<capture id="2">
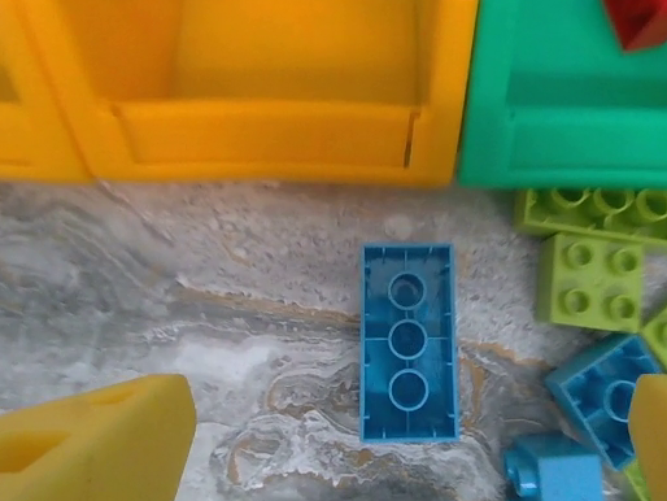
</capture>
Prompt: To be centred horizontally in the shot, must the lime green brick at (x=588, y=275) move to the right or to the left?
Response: Left

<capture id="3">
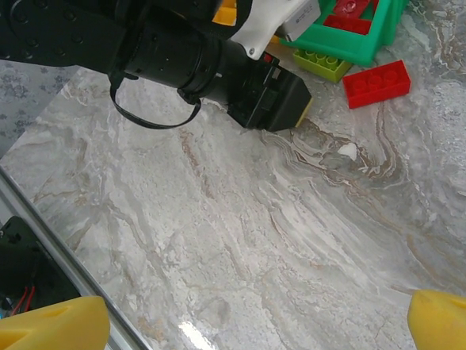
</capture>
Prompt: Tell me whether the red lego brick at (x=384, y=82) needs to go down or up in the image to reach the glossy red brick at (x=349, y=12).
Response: Up

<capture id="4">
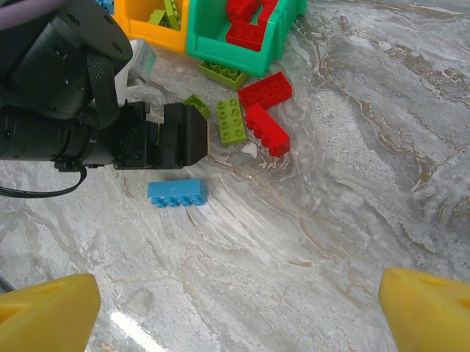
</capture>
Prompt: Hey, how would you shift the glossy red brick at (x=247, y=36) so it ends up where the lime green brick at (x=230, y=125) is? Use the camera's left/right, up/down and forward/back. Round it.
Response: 2 cm left, 13 cm down and 3 cm back

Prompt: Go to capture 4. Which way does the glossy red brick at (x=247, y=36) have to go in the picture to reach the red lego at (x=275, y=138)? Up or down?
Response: Down

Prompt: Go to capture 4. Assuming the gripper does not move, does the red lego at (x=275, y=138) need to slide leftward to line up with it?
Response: Yes

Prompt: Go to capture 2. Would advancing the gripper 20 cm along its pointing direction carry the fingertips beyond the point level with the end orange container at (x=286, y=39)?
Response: Yes

